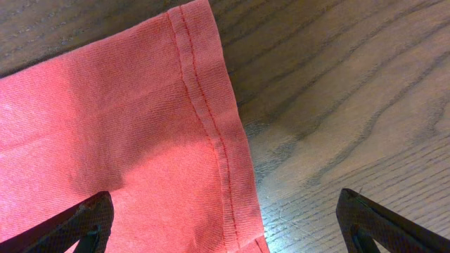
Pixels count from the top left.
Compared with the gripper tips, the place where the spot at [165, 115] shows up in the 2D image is higher.
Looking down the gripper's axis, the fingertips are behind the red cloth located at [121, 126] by 3.0 centimeters.
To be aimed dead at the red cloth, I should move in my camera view up.
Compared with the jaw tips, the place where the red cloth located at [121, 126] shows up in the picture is higher.
